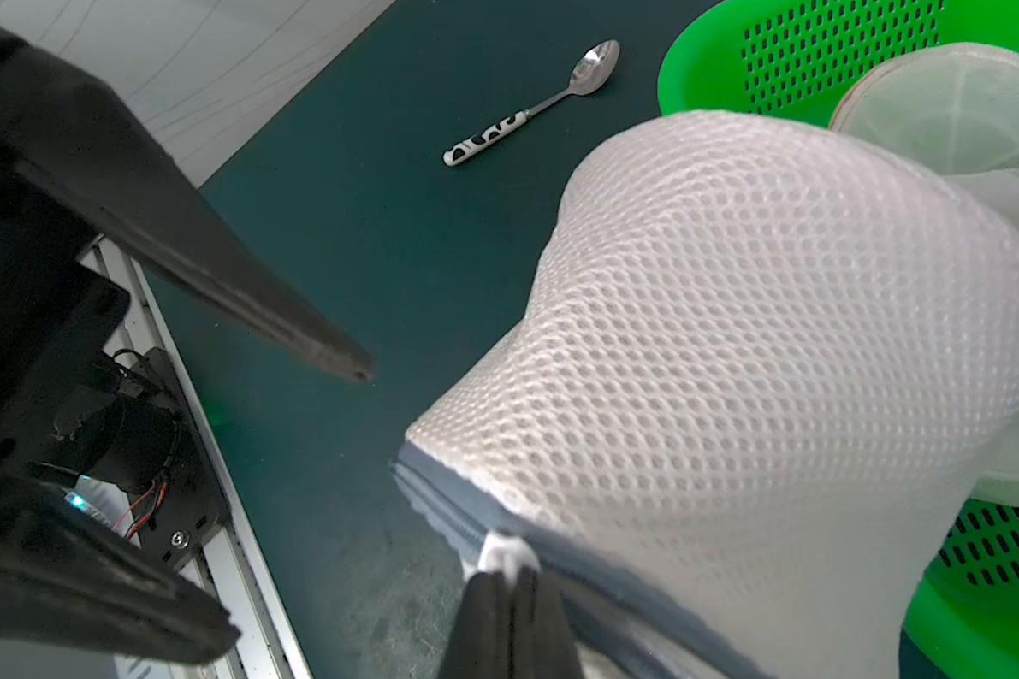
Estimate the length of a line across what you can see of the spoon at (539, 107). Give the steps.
Real span ≈ 17.1 cm
Edges: (460, 164), (619, 51)
Apparent span = √((619 − 460)² + (164 − 51)²) = 195 px
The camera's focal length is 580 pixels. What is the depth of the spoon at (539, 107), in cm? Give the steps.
Depth = focal length × real span ÷ apparent span = 580 × 17.1 ÷ 195 = 50.9 cm
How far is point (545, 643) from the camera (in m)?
0.076
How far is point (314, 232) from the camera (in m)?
0.564
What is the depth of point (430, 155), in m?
0.557
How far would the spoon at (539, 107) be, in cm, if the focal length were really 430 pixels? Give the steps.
Depth = focal length × real span ÷ apparent span = 430 × 17.1 ÷ 195 = 37.7 cm
